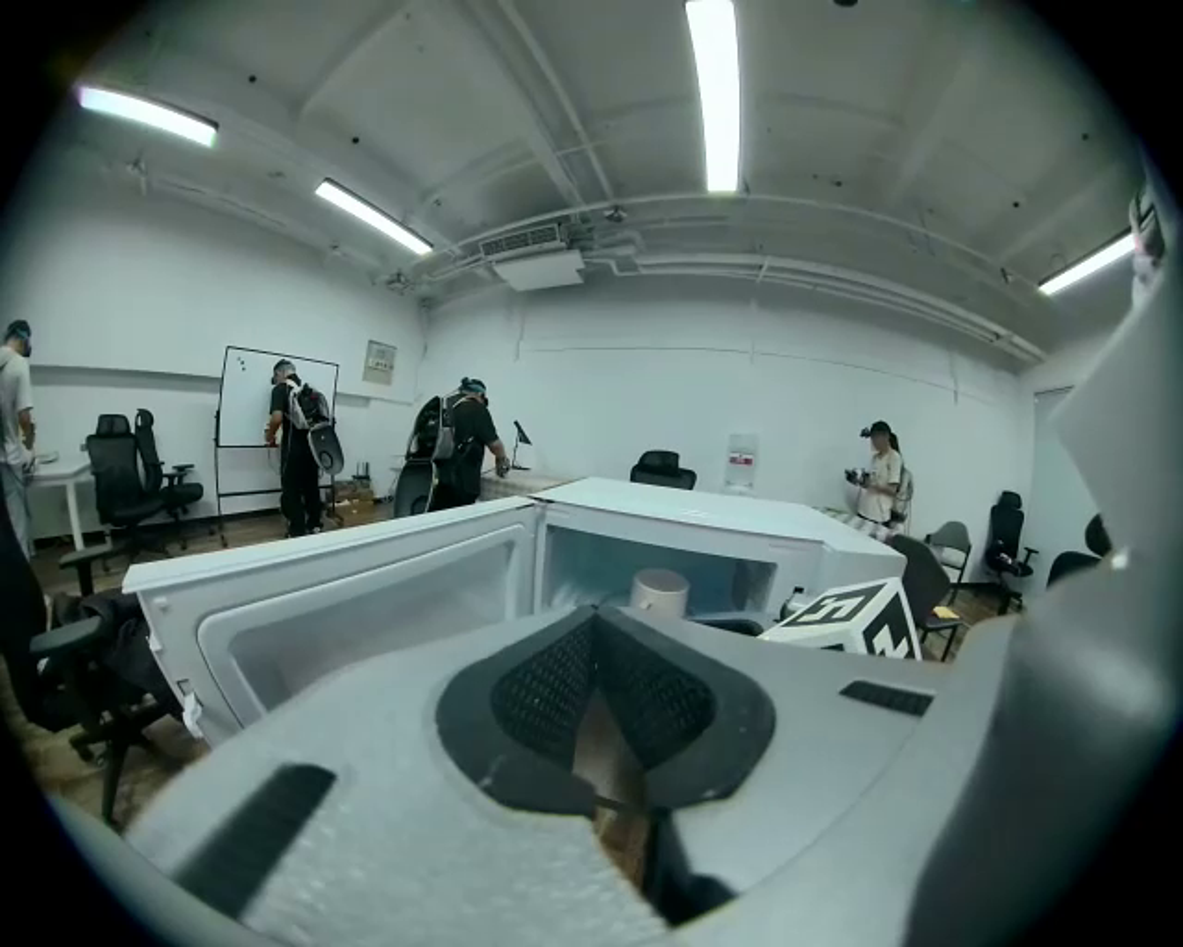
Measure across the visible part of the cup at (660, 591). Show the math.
True span ≈ 7.5 cm
Opposite edges: (633, 586), (686, 597)
Apparent span = √((686 - 633)² + (597 - 586)²) = 54 px
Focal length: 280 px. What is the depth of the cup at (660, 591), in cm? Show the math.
Depth = focal length · true span / apparent span = 280 · 7.5 / 54 = 38.9 cm
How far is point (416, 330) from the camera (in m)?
3.51
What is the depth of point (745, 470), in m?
2.41
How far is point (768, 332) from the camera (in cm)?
231.4
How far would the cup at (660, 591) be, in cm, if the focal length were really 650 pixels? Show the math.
Depth = focal length · true span / apparent span = 650 · 7.5 / 54 = 90.3 cm
